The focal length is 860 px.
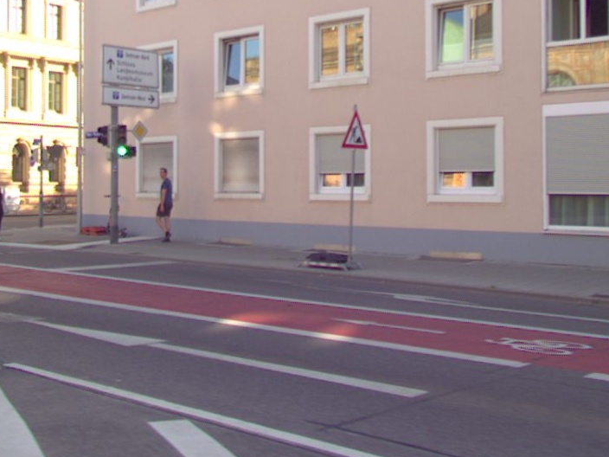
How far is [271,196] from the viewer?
21625mm

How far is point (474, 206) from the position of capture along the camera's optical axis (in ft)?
60.0

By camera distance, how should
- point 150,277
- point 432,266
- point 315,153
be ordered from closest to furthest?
point 150,277 → point 432,266 → point 315,153

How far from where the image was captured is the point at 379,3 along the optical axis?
19.5m

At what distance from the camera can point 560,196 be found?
1752 cm

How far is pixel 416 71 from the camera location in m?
19.0

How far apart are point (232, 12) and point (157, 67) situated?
250 cm

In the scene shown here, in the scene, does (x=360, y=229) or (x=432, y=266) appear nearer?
(x=432, y=266)

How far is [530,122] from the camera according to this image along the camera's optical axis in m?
17.5

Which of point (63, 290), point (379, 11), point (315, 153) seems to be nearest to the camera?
point (63, 290)

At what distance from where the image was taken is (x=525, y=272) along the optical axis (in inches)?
620

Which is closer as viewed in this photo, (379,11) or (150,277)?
(150,277)

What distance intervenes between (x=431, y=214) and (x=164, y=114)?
28.9 ft

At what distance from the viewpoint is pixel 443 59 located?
18.8 m

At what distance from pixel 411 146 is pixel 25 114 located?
135ft

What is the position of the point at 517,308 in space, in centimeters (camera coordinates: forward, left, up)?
(1158, -273, -99)

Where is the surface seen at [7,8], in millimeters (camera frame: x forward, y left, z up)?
(53158, 19101, 13716)

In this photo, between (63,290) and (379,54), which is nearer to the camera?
(63,290)

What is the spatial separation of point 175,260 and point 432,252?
5497 millimetres

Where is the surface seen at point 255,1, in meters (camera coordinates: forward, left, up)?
(21.66, 1.24, 5.62)

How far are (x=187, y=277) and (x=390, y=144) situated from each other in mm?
6625

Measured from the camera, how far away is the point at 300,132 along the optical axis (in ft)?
68.9

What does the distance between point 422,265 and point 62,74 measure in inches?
1789
